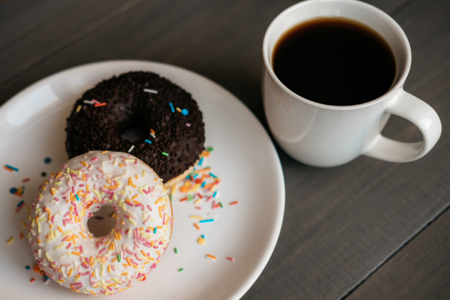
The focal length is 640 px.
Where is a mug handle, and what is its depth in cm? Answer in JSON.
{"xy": [416, 118], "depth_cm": 36.4}
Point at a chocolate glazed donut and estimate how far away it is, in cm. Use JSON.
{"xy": [143, 117], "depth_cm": 41.8}
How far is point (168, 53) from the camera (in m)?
0.479
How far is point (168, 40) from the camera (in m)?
0.484
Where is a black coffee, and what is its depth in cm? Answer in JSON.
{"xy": [334, 62], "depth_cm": 40.2}
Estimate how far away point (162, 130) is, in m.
0.402
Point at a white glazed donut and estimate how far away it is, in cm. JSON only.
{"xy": [81, 203], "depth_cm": 37.1}
